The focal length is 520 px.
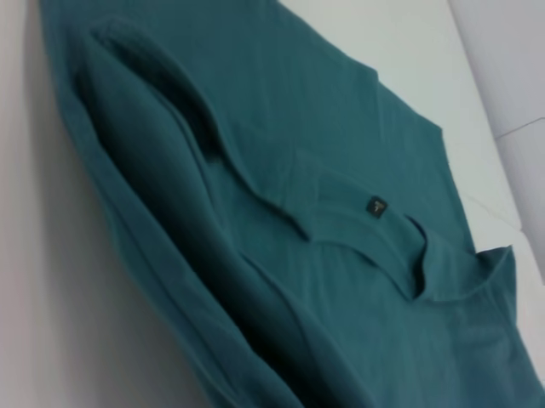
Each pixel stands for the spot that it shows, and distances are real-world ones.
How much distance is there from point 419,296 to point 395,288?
0.119ft

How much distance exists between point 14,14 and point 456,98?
71.0 cm

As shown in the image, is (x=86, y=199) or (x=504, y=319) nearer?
(x=86, y=199)

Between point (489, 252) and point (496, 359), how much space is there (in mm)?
130

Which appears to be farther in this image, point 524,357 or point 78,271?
point 524,357

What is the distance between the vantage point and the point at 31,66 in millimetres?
236

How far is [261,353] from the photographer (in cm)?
27.7

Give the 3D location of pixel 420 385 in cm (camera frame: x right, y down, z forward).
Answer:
(11.3, 13.2, 38.7)

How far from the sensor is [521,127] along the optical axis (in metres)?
0.904

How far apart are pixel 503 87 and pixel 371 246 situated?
0.672 metres

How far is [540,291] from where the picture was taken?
76.8cm

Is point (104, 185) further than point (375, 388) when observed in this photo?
No

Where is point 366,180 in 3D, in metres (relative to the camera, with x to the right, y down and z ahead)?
(0.087, -0.024, 0.454)

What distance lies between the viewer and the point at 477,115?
0.885 m

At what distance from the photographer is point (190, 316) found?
0.801 ft

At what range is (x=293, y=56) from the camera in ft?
1.434

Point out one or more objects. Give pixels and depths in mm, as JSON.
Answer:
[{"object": "shirt", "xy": [341, 281], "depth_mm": 362}, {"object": "label", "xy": [376, 205], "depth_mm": 428}]

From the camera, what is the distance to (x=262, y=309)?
0.889ft
